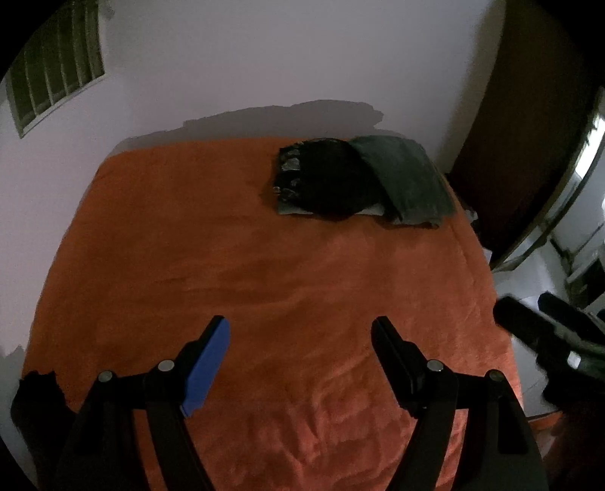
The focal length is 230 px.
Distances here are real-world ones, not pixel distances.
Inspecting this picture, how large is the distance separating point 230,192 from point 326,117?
62.3 centimetres

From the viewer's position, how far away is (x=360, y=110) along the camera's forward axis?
89.6 cm

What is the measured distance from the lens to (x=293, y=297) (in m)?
0.48

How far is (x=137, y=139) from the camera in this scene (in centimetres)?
88.1

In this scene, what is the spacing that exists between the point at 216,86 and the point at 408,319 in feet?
3.60

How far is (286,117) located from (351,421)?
1112 mm

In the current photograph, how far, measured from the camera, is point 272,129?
3.182 feet

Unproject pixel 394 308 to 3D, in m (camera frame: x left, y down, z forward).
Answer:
(-0.207, 0.119, 0.480)

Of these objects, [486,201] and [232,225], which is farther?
[486,201]

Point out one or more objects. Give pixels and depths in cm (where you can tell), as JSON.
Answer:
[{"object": "dark cloth", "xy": [36, 396]}, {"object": "orange bed", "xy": [234, 264], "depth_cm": 51.6}, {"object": "louvred vent", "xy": [53, 87]}, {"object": "dark wooden door", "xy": [529, 151]}]

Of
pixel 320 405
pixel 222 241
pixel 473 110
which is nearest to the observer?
pixel 320 405

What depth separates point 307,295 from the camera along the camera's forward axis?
0.49 m

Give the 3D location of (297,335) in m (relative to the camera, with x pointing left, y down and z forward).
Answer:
(0.009, 0.160, 0.439)

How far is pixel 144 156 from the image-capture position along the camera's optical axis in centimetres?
72.5

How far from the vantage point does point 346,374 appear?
0.40 meters

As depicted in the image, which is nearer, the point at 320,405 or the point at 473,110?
the point at 320,405

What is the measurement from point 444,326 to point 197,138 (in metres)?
1.23

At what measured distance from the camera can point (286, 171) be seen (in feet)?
2.00
